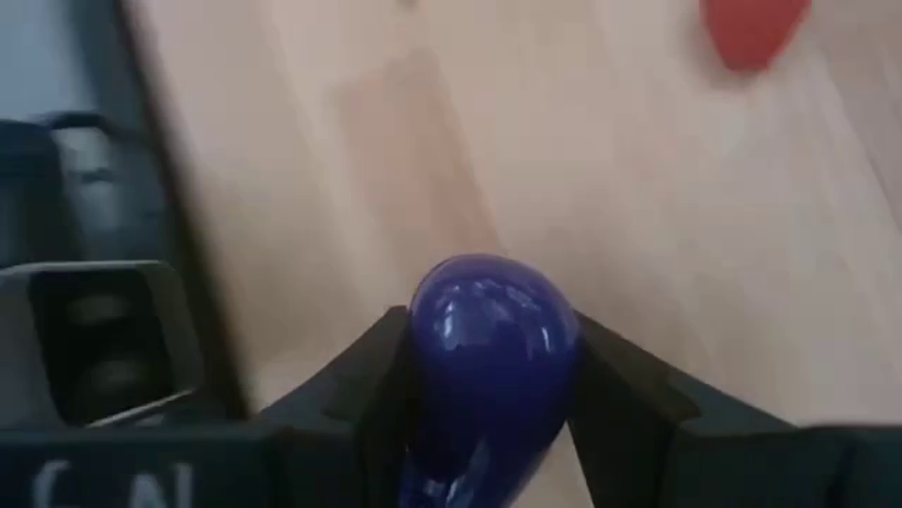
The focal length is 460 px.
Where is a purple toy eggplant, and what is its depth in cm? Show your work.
Location: (491, 340)
Edges: (417, 378), (572, 392)
Apparent size = sqrt((572 - 417)**2 + (392 - 378)**2) = 156 px
Actual size ~ 2.8 cm
Depth = focal length * actual size / apparent size = 460 * 2.8 / 156 = 8.3 cm
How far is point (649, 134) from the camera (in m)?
0.13
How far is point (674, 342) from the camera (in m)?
0.13
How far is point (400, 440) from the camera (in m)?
0.08
